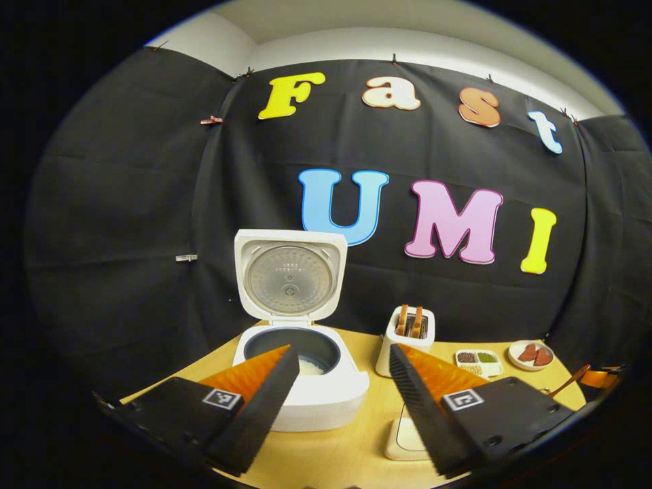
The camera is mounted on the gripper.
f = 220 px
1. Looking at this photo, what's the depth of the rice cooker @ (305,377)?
273 mm
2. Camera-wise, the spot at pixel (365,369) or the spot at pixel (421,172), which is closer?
the spot at pixel (365,369)
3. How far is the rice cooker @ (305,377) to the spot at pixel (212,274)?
798 mm
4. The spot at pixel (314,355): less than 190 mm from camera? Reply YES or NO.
NO
